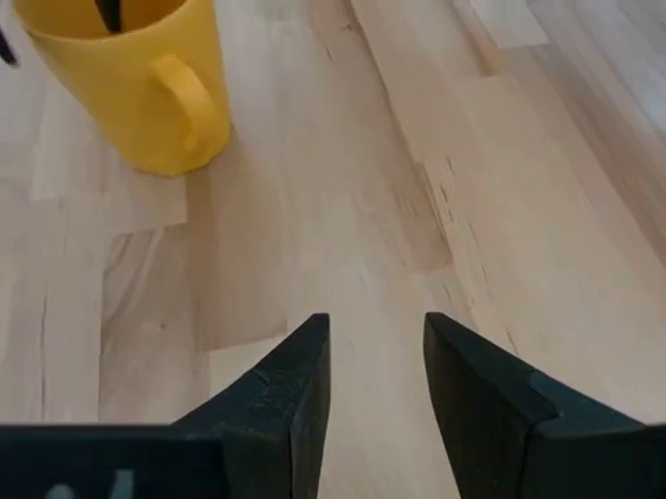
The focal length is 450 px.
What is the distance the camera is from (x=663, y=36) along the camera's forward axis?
33.6cm

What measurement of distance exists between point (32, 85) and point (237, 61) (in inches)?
5.72

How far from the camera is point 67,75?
20.9cm

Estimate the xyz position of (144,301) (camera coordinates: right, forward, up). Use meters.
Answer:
(-0.097, 0.233, -0.027)

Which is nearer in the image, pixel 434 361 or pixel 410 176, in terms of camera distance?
pixel 434 361

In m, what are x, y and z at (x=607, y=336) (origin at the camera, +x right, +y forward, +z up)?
(0.136, 0.220, -0.043)

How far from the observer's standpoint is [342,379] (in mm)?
211

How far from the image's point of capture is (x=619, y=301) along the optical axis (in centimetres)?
22.9

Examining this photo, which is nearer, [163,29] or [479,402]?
[479,402]

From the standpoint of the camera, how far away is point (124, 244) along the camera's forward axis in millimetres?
251

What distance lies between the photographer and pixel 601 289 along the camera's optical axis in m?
0.233

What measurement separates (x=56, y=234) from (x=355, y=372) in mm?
185

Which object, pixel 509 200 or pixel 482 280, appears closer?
pixel 482 280

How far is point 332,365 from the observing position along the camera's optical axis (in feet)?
0.705

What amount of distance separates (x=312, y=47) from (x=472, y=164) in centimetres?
15.2

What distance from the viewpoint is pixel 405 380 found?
21.0 centimetres

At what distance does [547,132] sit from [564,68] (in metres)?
0.068

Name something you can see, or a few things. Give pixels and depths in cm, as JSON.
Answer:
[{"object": "mug", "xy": [128, 83], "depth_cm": 21.2}]
